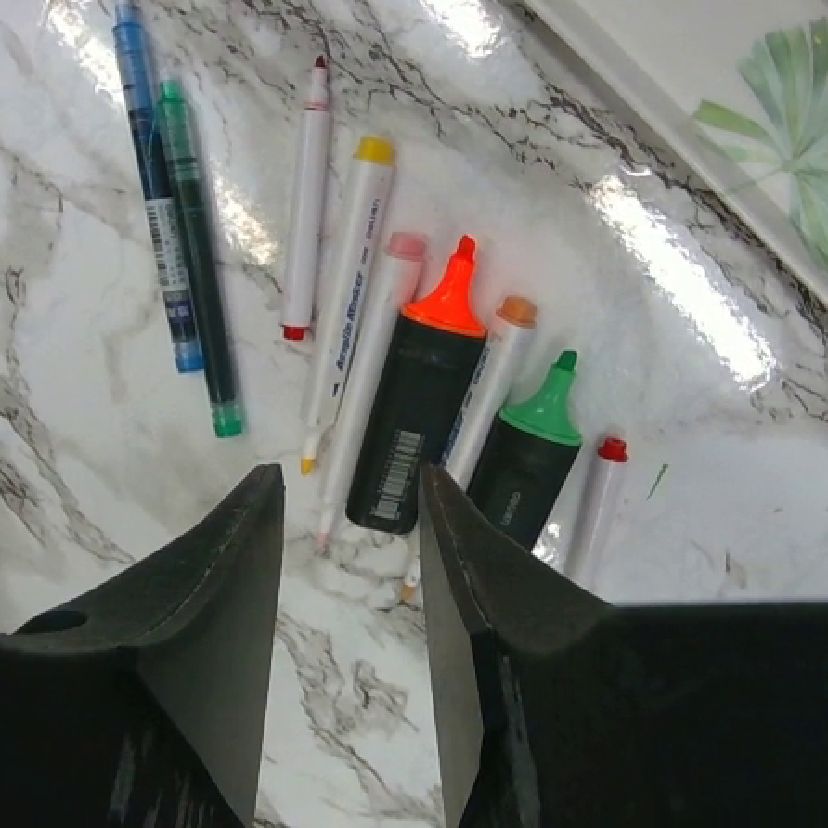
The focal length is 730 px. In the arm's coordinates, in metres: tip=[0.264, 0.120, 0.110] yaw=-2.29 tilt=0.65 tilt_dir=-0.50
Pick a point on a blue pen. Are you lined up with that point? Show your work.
Blue pen: at (134, 62)
Spot straight below the gripper: (403, 389)
Gap right in the image: about -0.084 m
Gap up in the image: about 0.101 m
Image right, in the arm's axes = (cos(yaw), sin(yaw)) = (cos(-2.29), sin(-2.29)) = (-0.659, -0.752)
Image up, in the arm's axes = (-sin(yaw), cos(yaw)) = (0.752, -0.659)
Move = gap right * image right + gap up * image up = -0.084 * (-0.659, -0.752) + 0.101 * (0.752, -0.659) = (0.131, -0.003) m
Goal = tip + move = (0.264, 0.120) + (0.131, -0.003) = (0.395, 0.117) m
Distance to move = sqrt(0.131^2 + (-0.003)^2) = 0.131 m
Lined up (within 0.02 m)? 0.131 >= 0.02, so no
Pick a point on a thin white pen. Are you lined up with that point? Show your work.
Thin white pen: at (398, 270)
Spot straight below the gripper: (403, 389)
Gap right in the image: about -0.002 m
Gap up in the image: about 0.037 m
Image right, in the arm's axes = (cos(yaw), sin(yaw)) = (cos(-2.29), sin(-2.29)) = (-0.659, -0.752)
Image up, in the arm's axes = (-sin(yaw), cos(yaw)) = (0.752, -0.659)
Move = gap right * image right + gap up * image up = -0.002 * (-0.659, -0.752) + 0.037 * (0.752, -0.659) = (0.029, -0.023) m
Goal = tip + move = (0.264, 0.120) + (0.029, -0.023) = (0.293, 0.097) m
Distance to move = sqrt(0.029^2 + (-0.023)^2) = 0.037 m
Lined up (within 0.02 m)? 0.037 >= 0.02, so no
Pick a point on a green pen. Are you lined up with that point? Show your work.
Green pen: at (533, 442)
Spot straight below the gripper: (403, 389)
Gap right in the image: about 0.040 m
Gap up in the image: about -0.015 m
Image right, in the arm's axes = (cos(yaw), sin(yaw)) = (cos(-2.29), sin(-2.29)) = (-0.659, -0.752)
Image up, in the arm's axes = (-sin(yaw), cos(yaw)) = (0.752, -0.659)
Move = gap right * image right + gap up * image up = 0.040 * (-0.659, -0.752) + (-0.015) * (0.752, -0.659) = (-0.038, -0.020) m
Goal = tip + move = (0.264, 0.120) + (-0.038, -0.020) = (0.226, 0.100) m
Distance to move = sqrt((-0.038)^2 + (-0.020)^2) = 0.043 m
Lined up (within 0.02 m)? 0.043 >= 0.02, so no
